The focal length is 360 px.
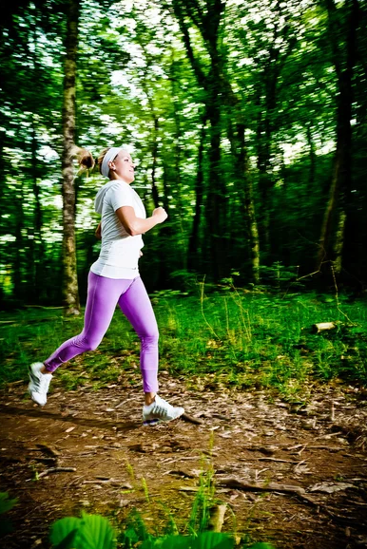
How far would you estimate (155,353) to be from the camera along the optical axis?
314 cm

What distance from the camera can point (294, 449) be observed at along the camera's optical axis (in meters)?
2.64

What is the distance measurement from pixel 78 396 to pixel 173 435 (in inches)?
61.3

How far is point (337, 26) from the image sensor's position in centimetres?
947

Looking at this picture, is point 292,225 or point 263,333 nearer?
point 263,333

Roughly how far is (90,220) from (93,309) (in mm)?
17163

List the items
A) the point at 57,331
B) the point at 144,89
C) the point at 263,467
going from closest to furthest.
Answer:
the point at 263,467
the point at 57,331
the point at 144,89

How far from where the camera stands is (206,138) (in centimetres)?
1423

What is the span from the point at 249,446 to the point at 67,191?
7.65 m

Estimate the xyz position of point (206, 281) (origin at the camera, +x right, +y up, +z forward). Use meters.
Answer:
(0.95, -0.29, 14.57)

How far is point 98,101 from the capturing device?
12637 mm

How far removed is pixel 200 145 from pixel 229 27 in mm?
4335

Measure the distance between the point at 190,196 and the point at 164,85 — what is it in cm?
502

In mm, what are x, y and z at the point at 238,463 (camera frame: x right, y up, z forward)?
(376, -1303, 2463)

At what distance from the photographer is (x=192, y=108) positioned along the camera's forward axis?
14497 mm

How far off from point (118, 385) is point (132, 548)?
3016mm

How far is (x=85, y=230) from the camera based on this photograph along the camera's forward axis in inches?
781

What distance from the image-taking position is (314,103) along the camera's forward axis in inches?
430

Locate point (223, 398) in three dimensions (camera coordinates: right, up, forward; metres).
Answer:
(0.42, -1.30, 3.75)

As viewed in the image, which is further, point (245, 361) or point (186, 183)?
point (186, 183)

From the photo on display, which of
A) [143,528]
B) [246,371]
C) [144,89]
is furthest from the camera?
[144,89]

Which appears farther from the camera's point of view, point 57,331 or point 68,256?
point 68,256

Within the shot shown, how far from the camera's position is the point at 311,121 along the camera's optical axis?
36.7ft
